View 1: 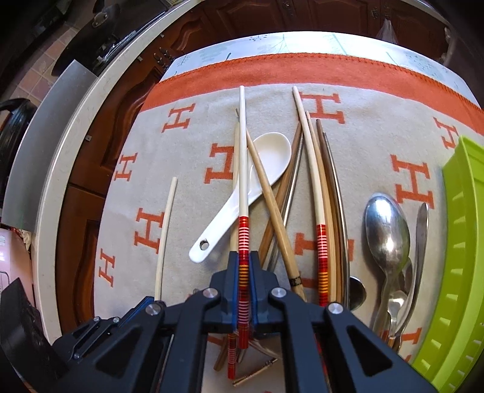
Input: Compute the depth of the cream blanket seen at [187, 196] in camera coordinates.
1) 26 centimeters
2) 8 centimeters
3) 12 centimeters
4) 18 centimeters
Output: 4) 18 centimeters
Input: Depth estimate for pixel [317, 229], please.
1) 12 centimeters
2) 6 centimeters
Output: 1) 12 centimeters
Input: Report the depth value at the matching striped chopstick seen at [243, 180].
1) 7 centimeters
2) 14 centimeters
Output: 2) 14 centimeters
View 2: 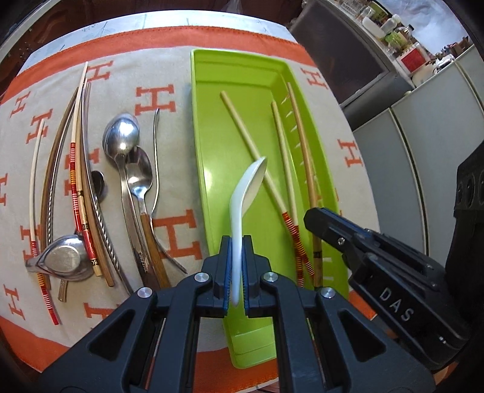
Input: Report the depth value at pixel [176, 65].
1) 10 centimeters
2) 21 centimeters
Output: 2) 21 centimeters
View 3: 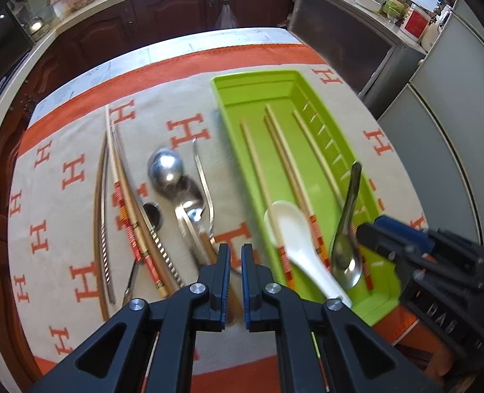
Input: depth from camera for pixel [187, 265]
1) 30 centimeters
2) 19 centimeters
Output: 2) 19 centimeters
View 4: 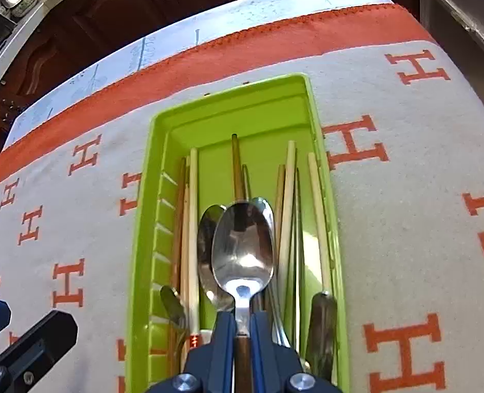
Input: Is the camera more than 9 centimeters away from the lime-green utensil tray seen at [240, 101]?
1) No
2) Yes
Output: 2) Yes
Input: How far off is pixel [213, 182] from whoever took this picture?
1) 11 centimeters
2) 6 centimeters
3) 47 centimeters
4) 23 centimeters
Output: 4) 23 centimeters
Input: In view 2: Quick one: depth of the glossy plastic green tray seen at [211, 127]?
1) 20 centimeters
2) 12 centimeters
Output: 1) 20 centimeters
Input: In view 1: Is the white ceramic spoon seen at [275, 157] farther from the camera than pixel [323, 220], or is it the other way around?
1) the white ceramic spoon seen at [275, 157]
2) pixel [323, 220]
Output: 1) the white ceramic spoon seen at [275, 157]
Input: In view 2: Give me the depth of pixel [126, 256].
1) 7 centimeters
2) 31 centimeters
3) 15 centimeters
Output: 3) 15 centimeters
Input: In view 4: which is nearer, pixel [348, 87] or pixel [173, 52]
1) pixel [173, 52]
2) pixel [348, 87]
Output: 2) pixel [348, 87]
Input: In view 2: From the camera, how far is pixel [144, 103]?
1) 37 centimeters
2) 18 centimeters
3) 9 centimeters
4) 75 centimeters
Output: 2) 18 centimeters
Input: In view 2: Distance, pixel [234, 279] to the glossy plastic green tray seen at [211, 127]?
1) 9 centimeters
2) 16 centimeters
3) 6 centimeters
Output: 2) 16 centimeters
